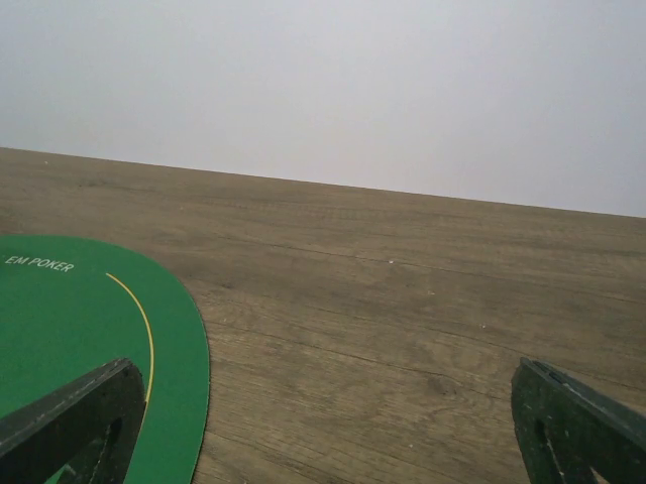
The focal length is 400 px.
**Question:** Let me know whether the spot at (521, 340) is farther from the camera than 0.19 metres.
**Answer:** yep

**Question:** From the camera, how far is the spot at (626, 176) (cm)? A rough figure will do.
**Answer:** Somewhere near 42 centimetres.

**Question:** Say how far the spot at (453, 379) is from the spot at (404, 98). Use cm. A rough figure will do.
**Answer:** 32 centimetres

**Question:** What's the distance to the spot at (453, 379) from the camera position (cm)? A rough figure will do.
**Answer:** The camera is 25 centimetres from the spot at (453, 379).

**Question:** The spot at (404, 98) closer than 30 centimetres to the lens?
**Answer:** nope

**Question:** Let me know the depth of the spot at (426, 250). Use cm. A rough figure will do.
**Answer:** The depth is 38 centimetres.

